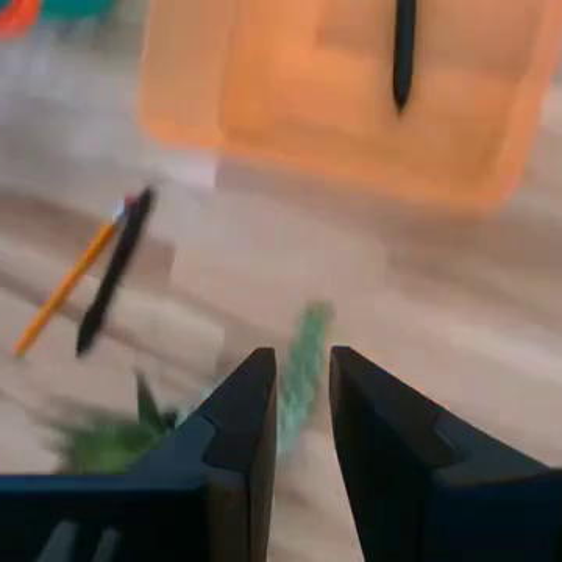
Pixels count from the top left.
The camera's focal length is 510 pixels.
What distance along the pointing axis separates the jaws from the black pen seen at [91, 322]?
Roughly 25.3 centimeters
find the forward offset of the orange tray seen at [266, 91] from the fingertips along the gripper's axis
Roughly 22.5 centimeters
What's the horizontal offset of the orange tray seen at [266, 91] from the tool tip in this view?
0.7 centimeters to the left
Before grasping the black pen seen at [91, 322], does the gripper need to go left?
Yes
